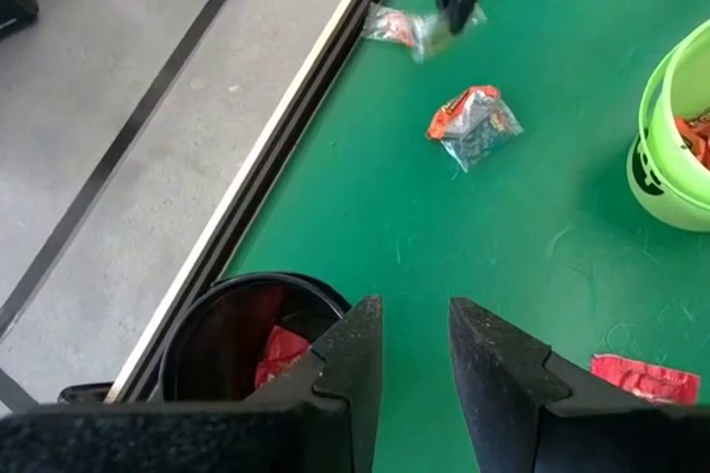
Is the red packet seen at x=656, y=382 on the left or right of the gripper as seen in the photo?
right
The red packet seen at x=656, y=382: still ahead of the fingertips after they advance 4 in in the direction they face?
yes
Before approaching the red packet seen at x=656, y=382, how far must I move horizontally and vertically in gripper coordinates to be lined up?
8.3 in to the right, then 6.5 in down
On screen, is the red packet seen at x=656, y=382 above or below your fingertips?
below
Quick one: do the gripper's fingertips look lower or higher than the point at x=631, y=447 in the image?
higher
